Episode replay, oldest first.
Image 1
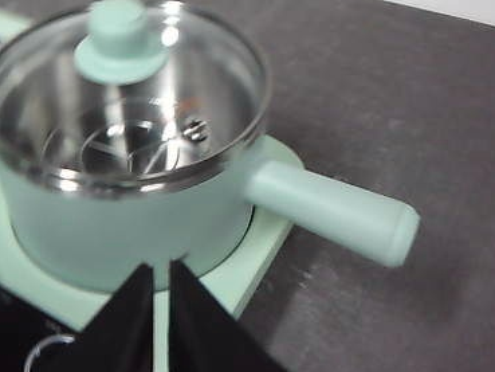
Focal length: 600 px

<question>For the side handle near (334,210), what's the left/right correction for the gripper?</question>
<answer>8.5 cm right</answer>
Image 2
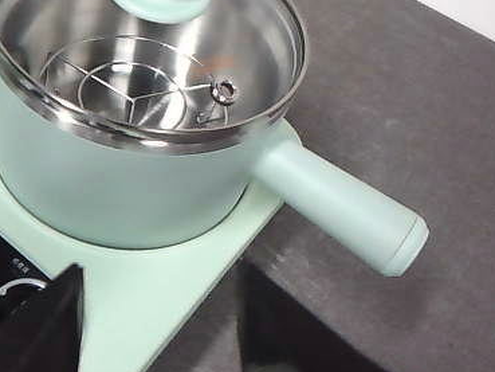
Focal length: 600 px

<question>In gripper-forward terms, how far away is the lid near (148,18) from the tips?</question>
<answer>16.7 cm</answer>
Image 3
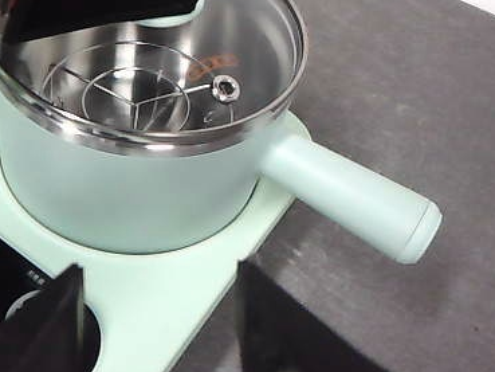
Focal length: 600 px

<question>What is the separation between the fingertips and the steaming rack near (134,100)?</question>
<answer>22.3 cm</answer>
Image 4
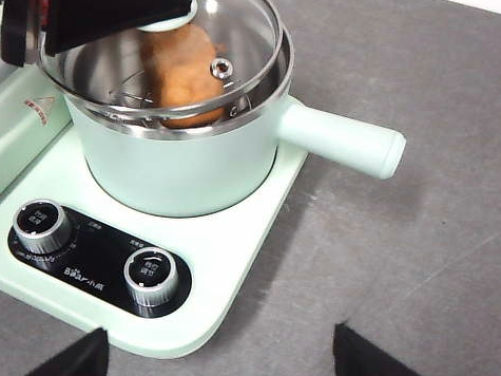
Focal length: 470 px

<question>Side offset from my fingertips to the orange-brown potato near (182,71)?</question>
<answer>2.5 cm left</answer>
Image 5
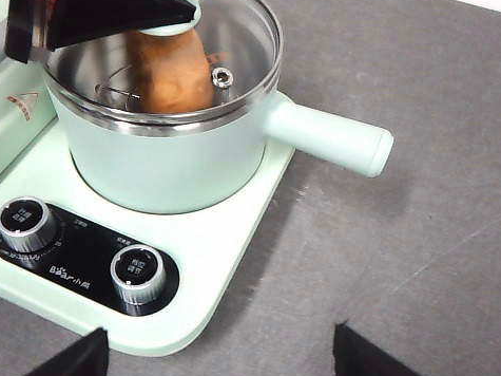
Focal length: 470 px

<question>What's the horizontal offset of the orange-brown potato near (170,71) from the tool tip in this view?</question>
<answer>3.3 cm left</answer>
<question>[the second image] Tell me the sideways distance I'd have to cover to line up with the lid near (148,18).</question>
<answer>0.5 cm left</answer>
